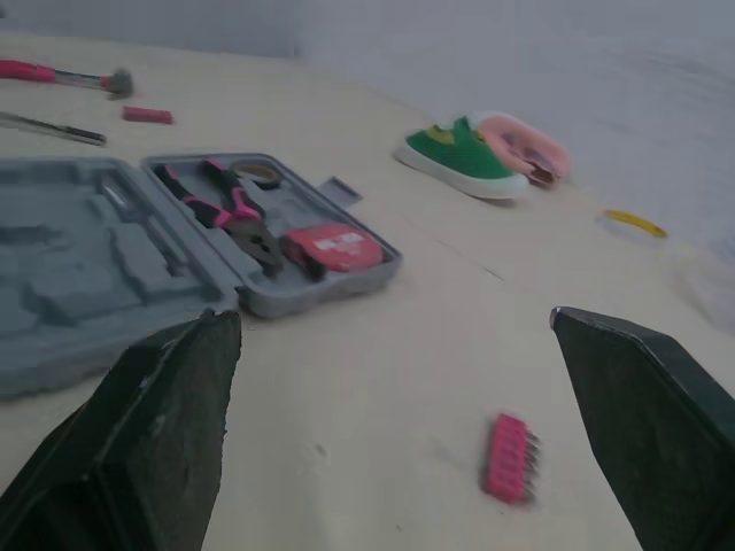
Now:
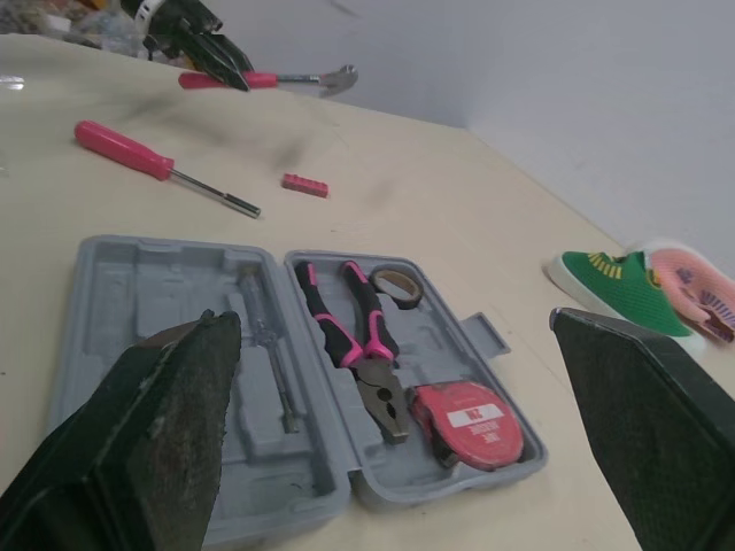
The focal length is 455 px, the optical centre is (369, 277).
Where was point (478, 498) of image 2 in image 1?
[354, 299]
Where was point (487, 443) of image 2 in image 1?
[352, 256]
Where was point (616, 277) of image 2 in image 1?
[450, 142]
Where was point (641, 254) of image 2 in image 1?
[464, 119]
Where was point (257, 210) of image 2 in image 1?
[102, 137]
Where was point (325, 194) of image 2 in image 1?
[170, 120]
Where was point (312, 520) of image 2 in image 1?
hidden
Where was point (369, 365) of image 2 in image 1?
[239, 224]
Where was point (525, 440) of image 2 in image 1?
[383, 250]
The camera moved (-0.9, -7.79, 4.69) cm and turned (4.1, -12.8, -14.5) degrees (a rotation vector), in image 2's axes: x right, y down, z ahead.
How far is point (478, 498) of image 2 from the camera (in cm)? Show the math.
Match in image 1: (354, 299)
Lens distortion: small
Without the rotation = (354, 299) rotated by (-4.1, 12.8, 14.5) degrees = (446, 341)
Shift in y = 341 - 498 = -157 px
Pixels from centre = 341 - 277 = 64 px
Depth = (focal length * move down - pixels from centre * move ahead) / shift = (455 * (-7.79) - 64 * 4.69) / (-157) = (-3544.45 - 300.16) / (-157) = -3844.61 / (-157) = 24.5 cm
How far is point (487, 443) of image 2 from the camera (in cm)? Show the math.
Match in image 1: (352, 256)
Lens distortion: small
Without the rotation = (352, 256) rotated by (-4.1, 12.8, 14.5) degrees = (455, 298)
Shift in y = 298 - 443 = -145 px
Pixels from centre = 298 - 277 = 21 px
Depth = (focal length * move down - pixels from centre * move ahead) / shift = (455 * (-7.79) - 21 * 4.69) / (-145) = (-3544.45 - 98.49) / (-145) = -3642.94 / (-145) = 25.1 cm
